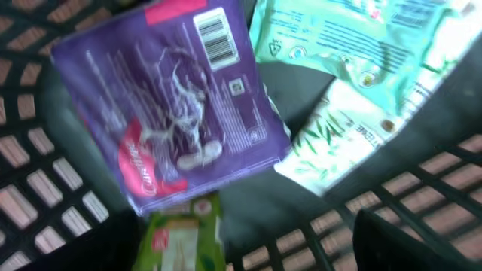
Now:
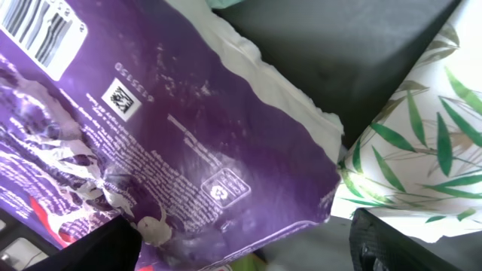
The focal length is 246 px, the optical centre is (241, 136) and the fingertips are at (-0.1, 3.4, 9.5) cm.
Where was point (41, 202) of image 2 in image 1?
[143, 120]
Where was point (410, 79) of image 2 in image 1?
[315, 112]
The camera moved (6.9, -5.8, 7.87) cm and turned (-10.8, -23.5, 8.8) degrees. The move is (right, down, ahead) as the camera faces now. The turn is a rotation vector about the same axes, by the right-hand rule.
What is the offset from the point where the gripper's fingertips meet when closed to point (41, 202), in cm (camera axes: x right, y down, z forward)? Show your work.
In image 1: (143, 120)
Lens distortion: small
Corrected for the turn = (143, 120) rotated by (10.8, 23.5, -8.8) degrees = (243, 82)
Disparity in x = 243 − 41 = 202 px
Pixels from centre = 243 − 241 = 2 px
Depth = (focal length × move right − pixels from centre × move ahead) / disparity = (246 × 6.9 − 2 × 7.87) / 202 = (1697.4 − 15.74) / 202 = 1681.66 / 202 = 8.3 cm
Right of the camera ≈ -6.9 cm
Down from the camera ≈ 2.3 cm
Offset = (right, down, depth) − fingertips = (-6.9, 2.3, 8.3) − (-0.1, 3.4, 9.5) = (-6.8, -1.1, -1.2) cm
Between the fingers? no
